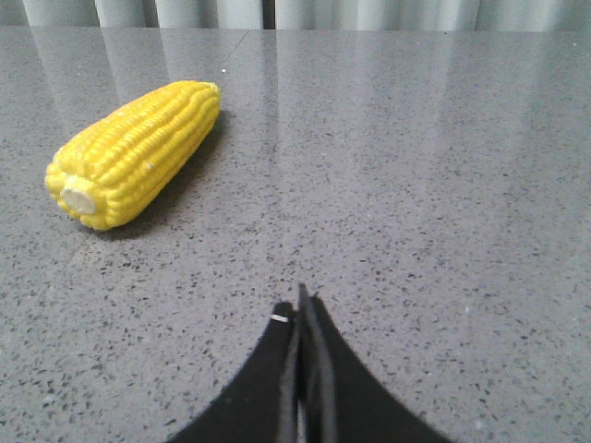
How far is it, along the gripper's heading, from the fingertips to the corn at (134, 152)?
The forward offset of the corn at (134, 152) from the gripper's fingertips along the approach axis is 13.1 cm.

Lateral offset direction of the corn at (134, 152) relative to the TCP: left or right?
The corn at (134, 152) lies to the gripper's left.

